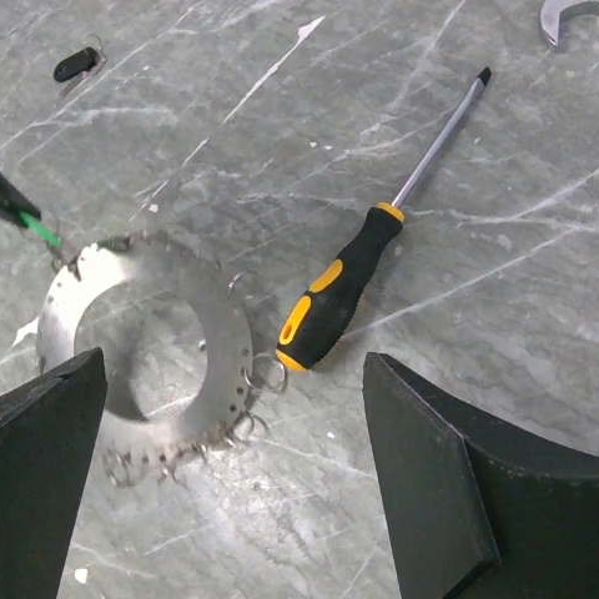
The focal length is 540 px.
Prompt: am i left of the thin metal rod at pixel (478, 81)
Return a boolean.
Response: true

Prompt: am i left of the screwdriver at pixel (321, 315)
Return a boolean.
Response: true

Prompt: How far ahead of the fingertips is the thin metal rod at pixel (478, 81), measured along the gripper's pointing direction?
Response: approx. 20.7 centimeters

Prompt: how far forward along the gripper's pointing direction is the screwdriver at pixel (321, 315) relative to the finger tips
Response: approx. 9.3 centimeters

